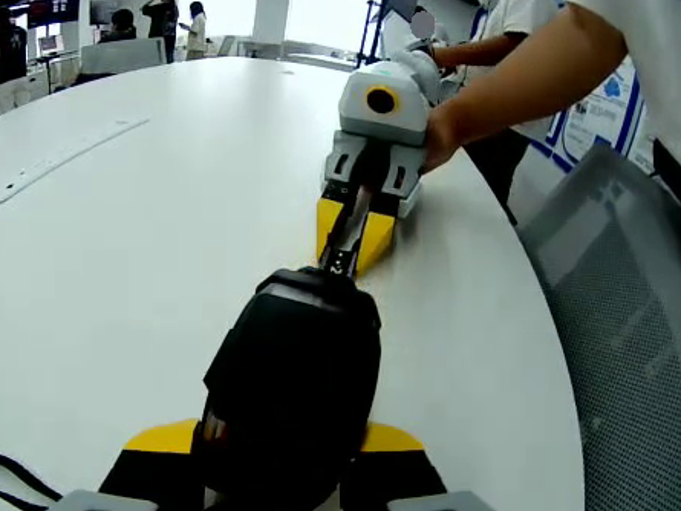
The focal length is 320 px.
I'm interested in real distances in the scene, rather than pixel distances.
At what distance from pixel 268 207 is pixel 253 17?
5.842 m

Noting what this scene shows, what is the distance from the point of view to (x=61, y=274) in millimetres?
158

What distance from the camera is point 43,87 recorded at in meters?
1.622

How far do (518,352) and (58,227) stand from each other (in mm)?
382

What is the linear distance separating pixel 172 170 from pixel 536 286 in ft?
1.322

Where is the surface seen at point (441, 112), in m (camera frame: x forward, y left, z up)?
(0.317, -0.115, 0.155)

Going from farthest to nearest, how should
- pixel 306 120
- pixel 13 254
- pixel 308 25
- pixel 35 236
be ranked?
1. pixel 308 25
2. pixel 306 120
3. pixel 35 236
4. pixel 13 254

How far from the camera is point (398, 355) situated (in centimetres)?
18.6

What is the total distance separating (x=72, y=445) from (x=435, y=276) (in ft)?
0.888

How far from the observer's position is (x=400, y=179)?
264 mm

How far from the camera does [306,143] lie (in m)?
0.443

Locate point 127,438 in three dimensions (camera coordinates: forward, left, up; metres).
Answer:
(0.104, 0.092, -0.082)

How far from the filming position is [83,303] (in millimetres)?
149

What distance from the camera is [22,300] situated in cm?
13.1

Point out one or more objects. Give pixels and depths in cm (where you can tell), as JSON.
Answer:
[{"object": "grey mesh chair", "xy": [645, 348]}, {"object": "case", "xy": [293, 393], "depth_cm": 7.0}]

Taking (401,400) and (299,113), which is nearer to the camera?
(401,400)

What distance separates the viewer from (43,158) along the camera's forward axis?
0.904 ft

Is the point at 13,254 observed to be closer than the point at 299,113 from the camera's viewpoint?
Yes
